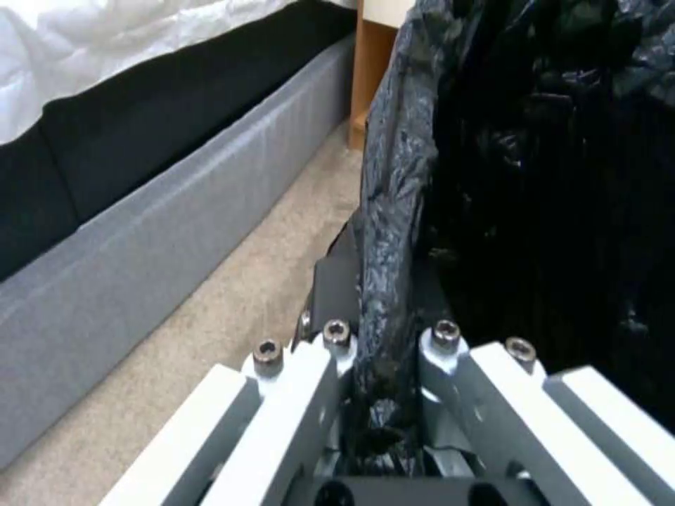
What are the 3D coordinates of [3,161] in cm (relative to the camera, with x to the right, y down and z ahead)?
(-36.7, -7.3, 37.3)

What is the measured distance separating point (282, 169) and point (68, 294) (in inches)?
18.64

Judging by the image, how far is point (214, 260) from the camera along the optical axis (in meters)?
0.687

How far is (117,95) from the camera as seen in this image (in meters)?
0.460

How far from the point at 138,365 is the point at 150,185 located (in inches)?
8.74

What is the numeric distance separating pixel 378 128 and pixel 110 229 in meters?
0.505

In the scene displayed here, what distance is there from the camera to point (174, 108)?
549 millimetres

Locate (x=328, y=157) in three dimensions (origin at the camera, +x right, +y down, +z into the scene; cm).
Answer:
(-2.7, -20.2, 99.2)

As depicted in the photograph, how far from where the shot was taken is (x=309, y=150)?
92.5 centimetres

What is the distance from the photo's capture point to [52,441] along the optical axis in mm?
478

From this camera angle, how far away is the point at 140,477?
0.061 m

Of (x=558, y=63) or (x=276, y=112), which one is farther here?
(x=276, y=112)

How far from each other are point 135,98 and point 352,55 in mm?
689

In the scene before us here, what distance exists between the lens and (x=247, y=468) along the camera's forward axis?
0.202ft

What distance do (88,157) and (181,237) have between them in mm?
174

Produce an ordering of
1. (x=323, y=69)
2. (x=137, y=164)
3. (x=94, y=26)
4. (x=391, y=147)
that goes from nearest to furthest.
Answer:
(x=391, y=147)
(x=94, y=26)
(x=137, y=164)
(x=323, y=69)

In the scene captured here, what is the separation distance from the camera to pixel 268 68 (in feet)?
2.401

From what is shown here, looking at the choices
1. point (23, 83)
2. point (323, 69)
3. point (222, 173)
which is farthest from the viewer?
point (323, 69)

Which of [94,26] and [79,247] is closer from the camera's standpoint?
[94,26]

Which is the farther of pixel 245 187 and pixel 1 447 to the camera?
pixel 245 187

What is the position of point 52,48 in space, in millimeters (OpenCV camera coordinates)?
(-290, -154, 346)

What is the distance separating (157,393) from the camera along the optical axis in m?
0.535

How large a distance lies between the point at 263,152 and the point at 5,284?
0.453 m
